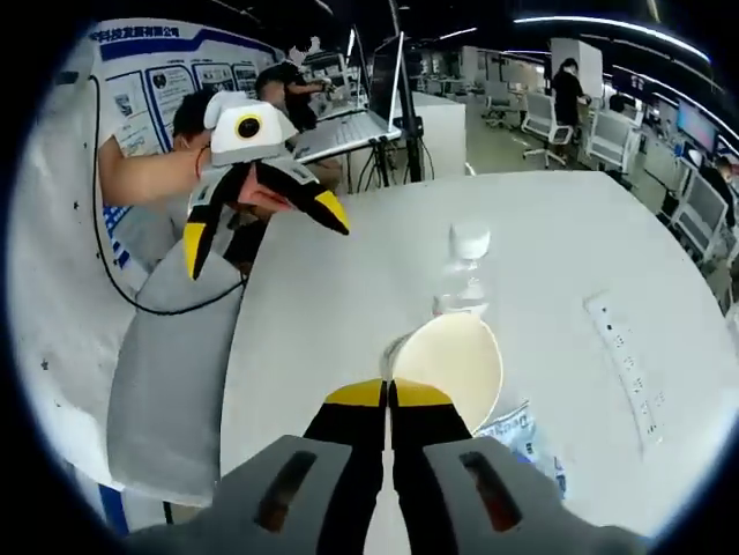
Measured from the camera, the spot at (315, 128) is 69 cm away.
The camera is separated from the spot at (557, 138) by 194 cm.
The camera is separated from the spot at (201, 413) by 23 cm.
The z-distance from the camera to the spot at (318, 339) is 33 cm.
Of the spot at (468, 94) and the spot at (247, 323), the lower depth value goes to the spot at (247, 323).
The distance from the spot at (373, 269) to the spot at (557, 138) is 291 cm.
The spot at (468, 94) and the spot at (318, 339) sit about 541 cm from each other.
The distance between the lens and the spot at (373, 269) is 41 cm.
